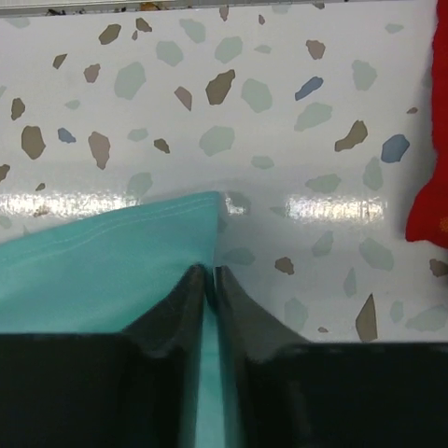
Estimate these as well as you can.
**Along the gripper's pointing axis, does a displacement of 1 cm leave the fingertips short of the plane level with the teal fabric at 85,275? Write 1 for yes and 0 for no.**
1

**Which sideways direction should the gripper take to stay clear of the teal fabric at 85,275?**
Right

